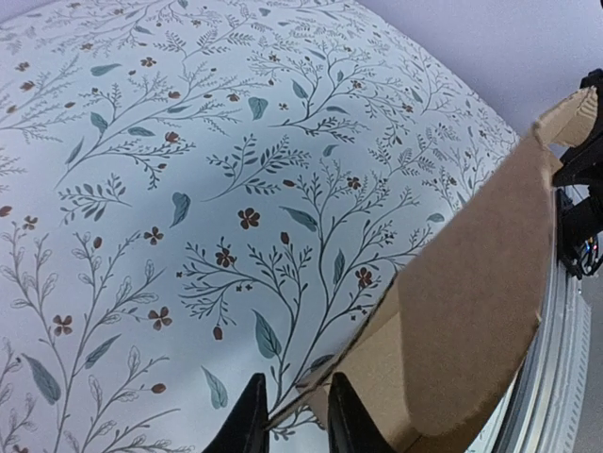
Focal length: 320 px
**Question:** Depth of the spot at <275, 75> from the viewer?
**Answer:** Approx. 12.7 in

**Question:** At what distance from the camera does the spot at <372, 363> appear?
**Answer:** Approx. 8.1 in

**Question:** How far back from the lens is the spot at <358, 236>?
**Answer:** Approx. 10.0 in

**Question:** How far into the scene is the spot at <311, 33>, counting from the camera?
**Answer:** Approx. 16.0 in

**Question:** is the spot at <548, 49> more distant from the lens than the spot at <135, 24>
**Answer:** Yep

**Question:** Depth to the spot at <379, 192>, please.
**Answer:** Approx. 11.3 in

